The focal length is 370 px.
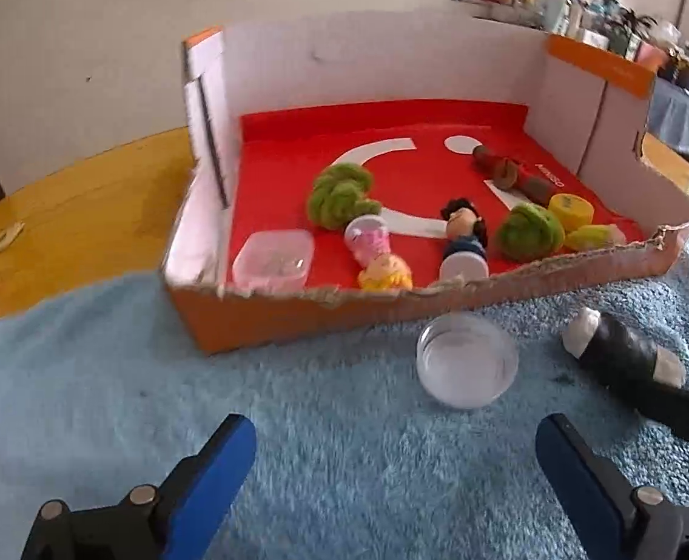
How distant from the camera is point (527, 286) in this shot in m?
0.14

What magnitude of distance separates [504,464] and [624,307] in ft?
0.37

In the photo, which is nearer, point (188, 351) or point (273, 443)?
point (273, 443)

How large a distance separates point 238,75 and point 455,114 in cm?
18.7

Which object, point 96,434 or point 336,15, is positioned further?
point 336,15

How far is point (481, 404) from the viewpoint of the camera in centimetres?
13.5

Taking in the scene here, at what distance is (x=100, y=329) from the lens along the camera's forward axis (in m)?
0.17

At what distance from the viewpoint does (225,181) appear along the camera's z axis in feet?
0.75

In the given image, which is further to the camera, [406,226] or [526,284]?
[406,226]

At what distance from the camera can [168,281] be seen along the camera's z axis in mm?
120

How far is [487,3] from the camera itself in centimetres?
101.7

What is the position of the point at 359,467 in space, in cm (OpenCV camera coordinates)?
(0.4, 6.9, 12.5)

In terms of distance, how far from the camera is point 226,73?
0.25 meters

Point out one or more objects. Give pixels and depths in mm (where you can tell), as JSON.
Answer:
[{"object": "clear round dish", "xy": [467, 358]}, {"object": "orange cardboard box", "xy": [298, 319], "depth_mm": 136}, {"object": "cluttered shelf", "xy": [577, 10]}, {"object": "blue towel", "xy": [334, 501], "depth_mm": 116}, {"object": "yellow lid", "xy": [572, 210], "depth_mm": 191}, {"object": "clear tub", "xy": [273, 258]}]

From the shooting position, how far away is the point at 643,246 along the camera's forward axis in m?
0.12

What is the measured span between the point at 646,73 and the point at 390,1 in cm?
111.8

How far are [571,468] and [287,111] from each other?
0.29 meters

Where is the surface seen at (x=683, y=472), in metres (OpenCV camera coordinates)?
(0.149, 0.084, 0.097)
